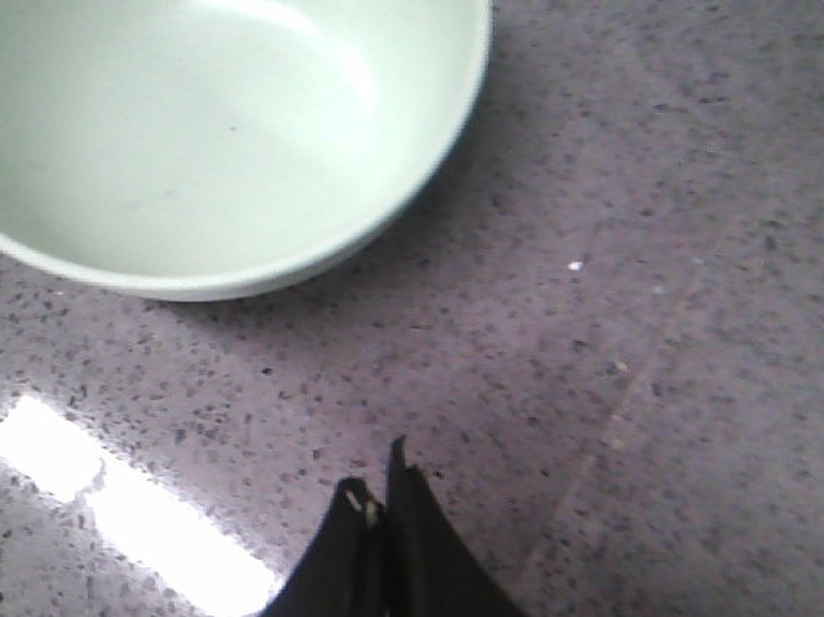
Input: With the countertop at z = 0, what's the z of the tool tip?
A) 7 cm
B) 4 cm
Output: A) 7 cm
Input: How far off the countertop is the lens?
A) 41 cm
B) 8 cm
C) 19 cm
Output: C) 19 cm
